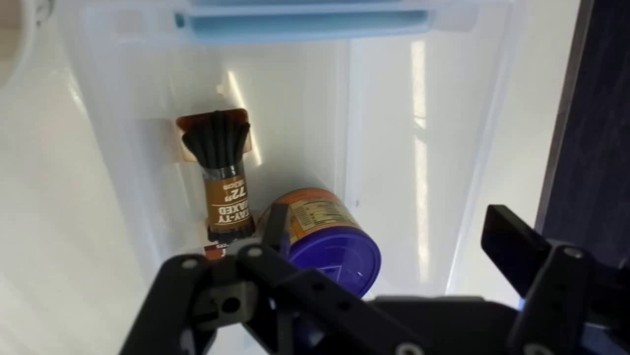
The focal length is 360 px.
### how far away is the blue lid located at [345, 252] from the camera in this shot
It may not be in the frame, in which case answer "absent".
about 10.1 in

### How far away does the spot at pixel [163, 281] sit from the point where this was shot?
about 3.9 in

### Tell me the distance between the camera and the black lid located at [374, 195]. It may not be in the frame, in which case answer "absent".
absent

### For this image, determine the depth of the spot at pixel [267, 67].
about 10.2 in

